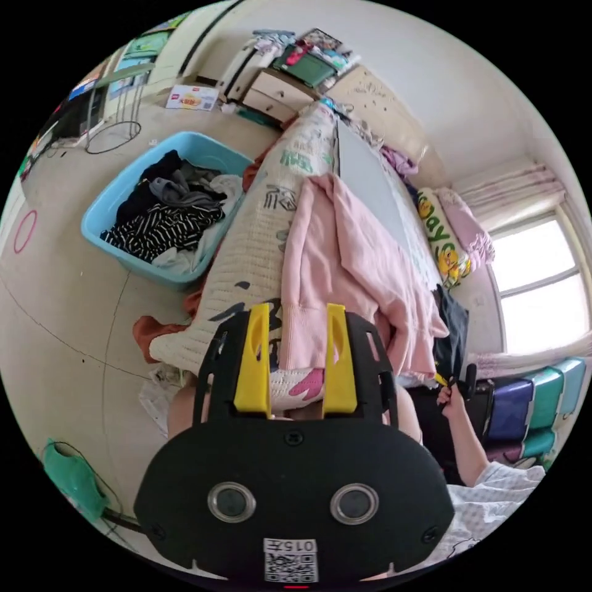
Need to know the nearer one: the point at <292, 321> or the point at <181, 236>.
The point at <292, 321> is nearer.

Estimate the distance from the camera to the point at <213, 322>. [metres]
Depth: 0.202 metres.

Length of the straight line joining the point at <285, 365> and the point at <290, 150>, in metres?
That's roughly 0.567 metres.

